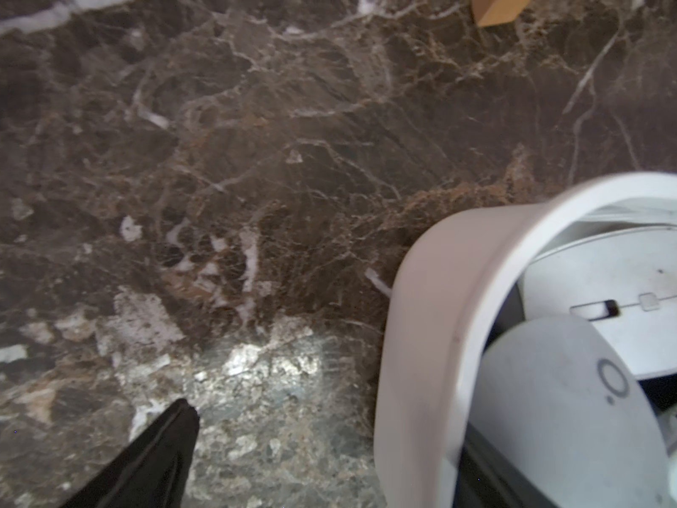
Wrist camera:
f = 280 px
Operator: which one is more distant the spot at (x=513, y=162) or the spot at (x=72, y=150)
Robot: the spot at (x=513, y=162)
Operator: What's the distance between the spot at (x=219, y=153) and the spot at (x=328, y=194)?
Robot: 4.7 centimetres
Operator: I'd like the distance from the camera to the spot at (x=160, y=335).
Robot: 11.2 centimetres
Operator: Check which of the spot at (x=61, y=28) and the spot at (x=228, y=440) is farther from the camera.
Robot: the spot at (x=228, y=440)
Operator: For this image, determine the depth of the spot at (x=328, y=194).
Robot: 12.2 centimetres
Operator: does the camera sit more than 20 centimetres from the spot at (x=219, y=153)
Robot: nope
